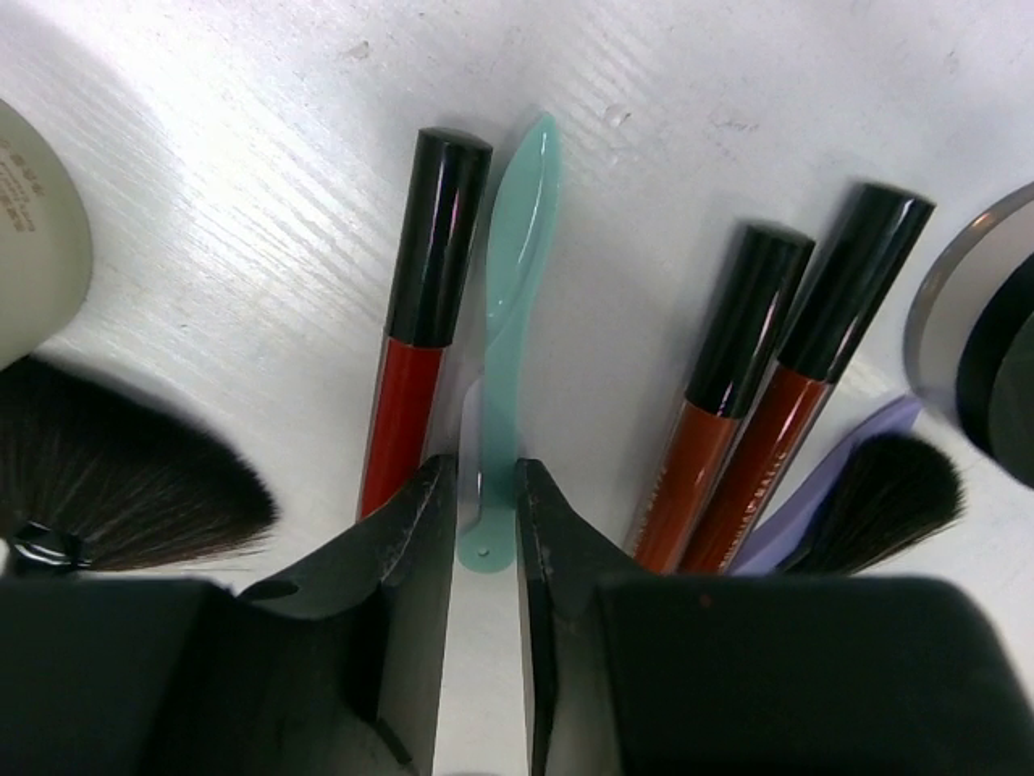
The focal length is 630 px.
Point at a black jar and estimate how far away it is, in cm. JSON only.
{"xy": [986, 324], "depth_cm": 11.5}
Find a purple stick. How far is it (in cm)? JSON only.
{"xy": [795, 514], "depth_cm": 15.6}
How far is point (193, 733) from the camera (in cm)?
3.4
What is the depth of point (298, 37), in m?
0.105
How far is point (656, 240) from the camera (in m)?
0.125
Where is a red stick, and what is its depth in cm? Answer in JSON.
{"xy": [417, 324], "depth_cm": 11.9}
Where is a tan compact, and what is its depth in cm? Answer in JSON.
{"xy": [33, 227], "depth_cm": 10.3}
